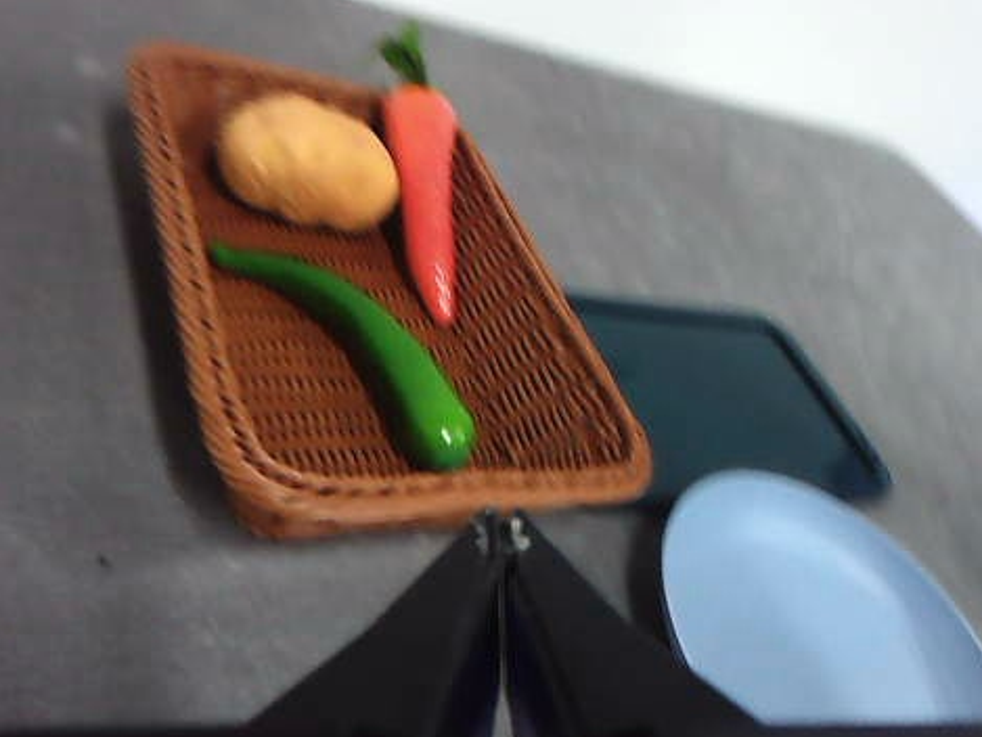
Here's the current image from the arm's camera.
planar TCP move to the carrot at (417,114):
Left by 4.5 centimetres, up by 1.2 centimetres.
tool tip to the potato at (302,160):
36.4 centimetres.
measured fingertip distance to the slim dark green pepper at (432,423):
26.4 centimetres.
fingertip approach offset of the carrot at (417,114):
40.8 centimetres.
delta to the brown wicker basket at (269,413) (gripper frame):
Left by 9.8 centimetres, down by 9.3 centimetres, forward by 25.2 centimetres.
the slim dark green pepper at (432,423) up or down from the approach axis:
Down.
